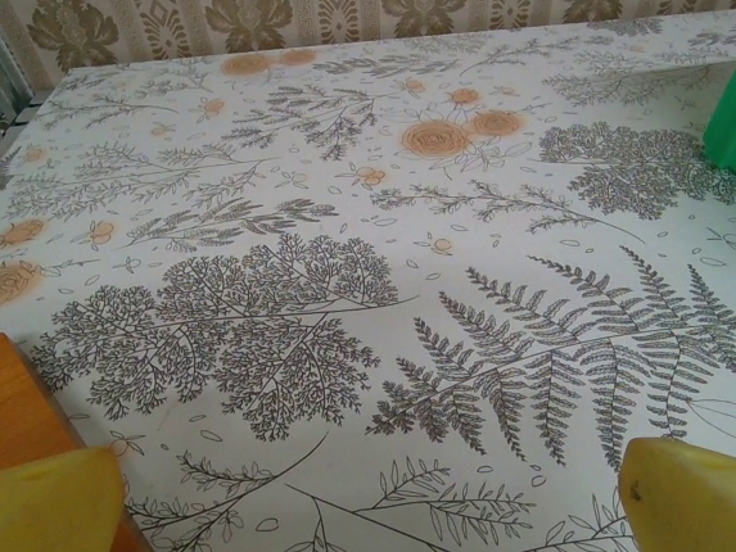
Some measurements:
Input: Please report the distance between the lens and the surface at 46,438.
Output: 159 mm
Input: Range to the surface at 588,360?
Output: 191 mm
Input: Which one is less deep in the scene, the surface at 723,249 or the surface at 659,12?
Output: The surface at 723,249
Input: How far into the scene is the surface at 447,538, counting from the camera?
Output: 150 mm
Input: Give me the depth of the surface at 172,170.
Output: 297 mm
